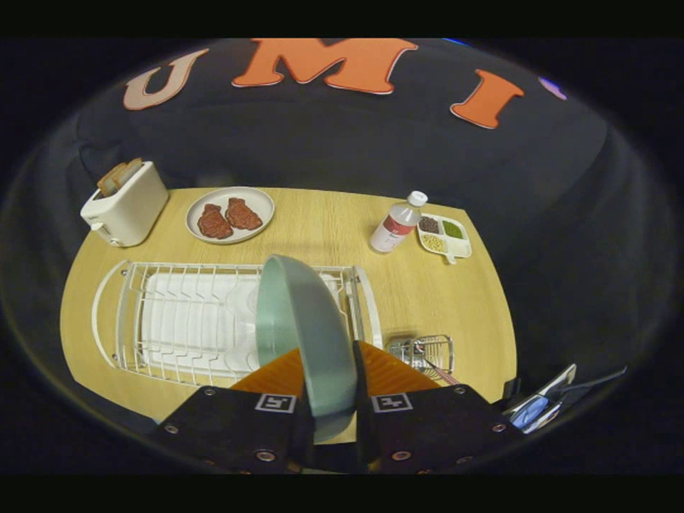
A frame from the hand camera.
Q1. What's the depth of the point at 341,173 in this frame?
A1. 21.6 inches

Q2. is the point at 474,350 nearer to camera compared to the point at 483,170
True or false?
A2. true

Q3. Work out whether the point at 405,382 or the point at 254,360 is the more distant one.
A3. the point at 254,360

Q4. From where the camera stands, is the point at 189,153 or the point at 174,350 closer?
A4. the point at 174,350

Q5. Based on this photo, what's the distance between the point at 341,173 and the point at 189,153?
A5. 15.6 inches

